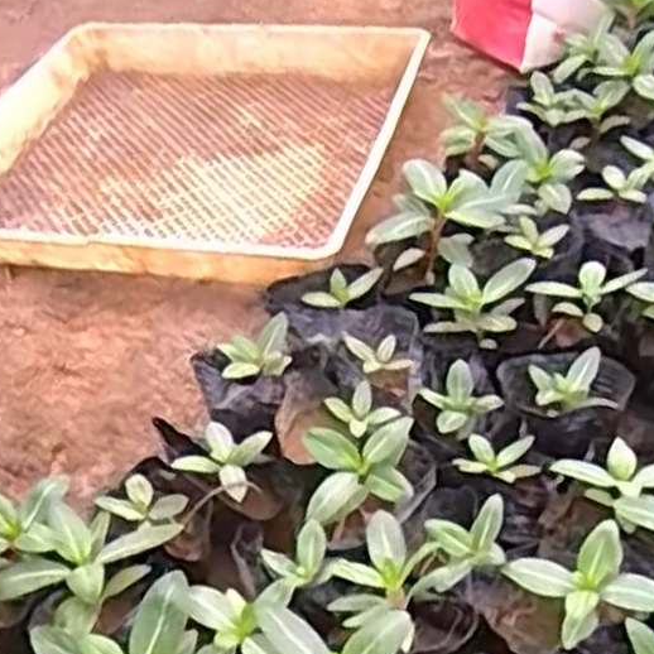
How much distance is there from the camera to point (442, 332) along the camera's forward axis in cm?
71.0

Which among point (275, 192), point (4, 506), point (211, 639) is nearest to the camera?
point (211, 639)

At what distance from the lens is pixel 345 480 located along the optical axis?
22.90 inches

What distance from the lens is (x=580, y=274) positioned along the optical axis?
69.9cm

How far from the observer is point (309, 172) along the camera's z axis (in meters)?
1.024

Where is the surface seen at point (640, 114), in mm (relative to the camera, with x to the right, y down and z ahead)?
(277, -188, 913)

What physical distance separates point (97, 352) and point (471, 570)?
40.3 cm

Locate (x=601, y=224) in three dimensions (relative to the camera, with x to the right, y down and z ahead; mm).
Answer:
(208, -78, 777)

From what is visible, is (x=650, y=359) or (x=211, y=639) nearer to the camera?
(x=211, y=639)

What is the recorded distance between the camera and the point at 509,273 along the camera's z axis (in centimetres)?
69.4

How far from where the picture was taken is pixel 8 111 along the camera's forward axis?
3.711ft

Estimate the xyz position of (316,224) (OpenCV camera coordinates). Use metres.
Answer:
(-0.010, -0.095, 0.938)

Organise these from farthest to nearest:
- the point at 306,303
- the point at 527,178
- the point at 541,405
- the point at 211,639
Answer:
the point at 527,178 → the point at 306,303 → the point at 541,405 → the point at 211,639

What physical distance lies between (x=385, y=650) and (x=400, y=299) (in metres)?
0.315

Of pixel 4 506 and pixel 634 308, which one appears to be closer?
pixel 4 506

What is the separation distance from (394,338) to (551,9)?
1.868 feet

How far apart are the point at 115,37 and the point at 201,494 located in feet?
2.684

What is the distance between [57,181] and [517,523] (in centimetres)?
67.7

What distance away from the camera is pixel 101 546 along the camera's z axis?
1.877 ft

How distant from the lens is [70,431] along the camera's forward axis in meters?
0.748

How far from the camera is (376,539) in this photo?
1.768 feet

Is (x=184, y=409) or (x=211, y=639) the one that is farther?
(x=184, y=409)

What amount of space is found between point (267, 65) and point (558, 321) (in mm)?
622
